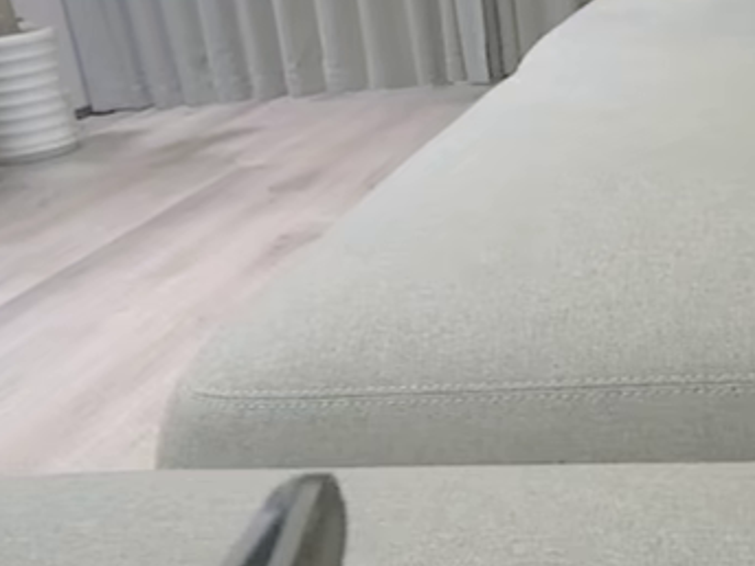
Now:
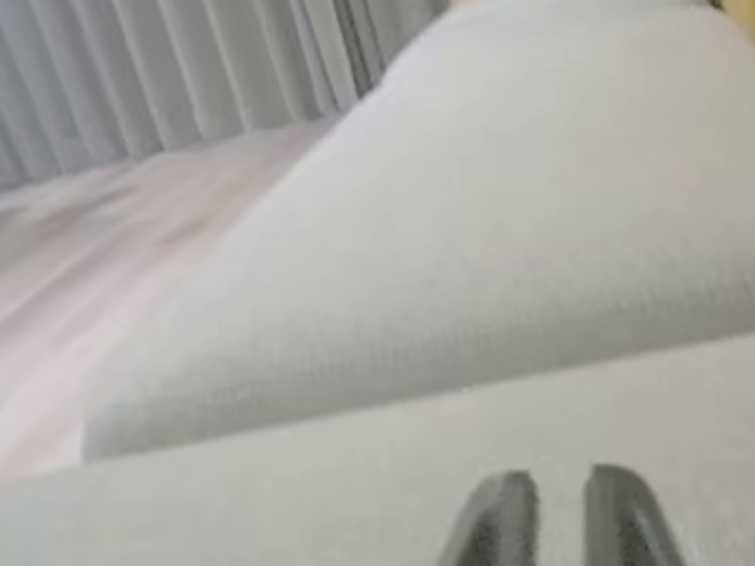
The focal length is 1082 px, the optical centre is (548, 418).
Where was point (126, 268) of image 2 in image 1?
[232, 212]
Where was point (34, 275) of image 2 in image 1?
[142, 204]
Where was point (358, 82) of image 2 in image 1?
[492, 56]
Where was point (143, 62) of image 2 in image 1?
[281, 5]
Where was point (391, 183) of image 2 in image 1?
[528, 188]
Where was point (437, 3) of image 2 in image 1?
out of view
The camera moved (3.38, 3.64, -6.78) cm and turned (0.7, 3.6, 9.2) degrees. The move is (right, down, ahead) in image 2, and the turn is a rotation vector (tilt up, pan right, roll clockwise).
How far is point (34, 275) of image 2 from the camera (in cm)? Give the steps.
In image 1: (142, 204)
Lens distortion: small
With the camera's turn undone = (142, 204) rotated by (-0.7, -3.6, -9.2) degrees = (35, 287)
Shift in y = 287 - 275 = 12 px
Pixels from centre = 287 - 418 = -131 px
Depth = (focal length * move down - pixels from centre * move ahead) / shift = (1082 * 3.64 - (-131) * (-6.78)) / 12 = (3938.48 - 888.18) / 12 = 3050.3 / 12 = 254.2 cm
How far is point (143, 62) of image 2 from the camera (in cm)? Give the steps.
In image 1: (281, 5)
Lens distortion: small
With the camera's turn undone = (281, 5) rotated by (-0.7, -3.6, -9.2) degrees = (146, 66)
Shift in y = 66 - 62 = 4 px, too small to triangulate
Depth: about 373.2 cm
